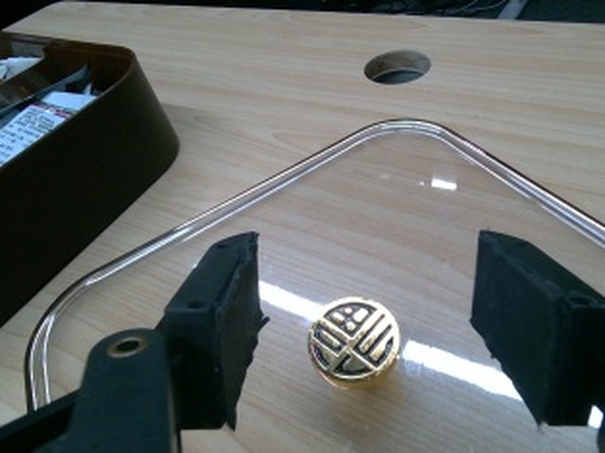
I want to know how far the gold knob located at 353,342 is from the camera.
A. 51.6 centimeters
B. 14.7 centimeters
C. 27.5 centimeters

B

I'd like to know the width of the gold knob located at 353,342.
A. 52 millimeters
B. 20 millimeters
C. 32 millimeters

C

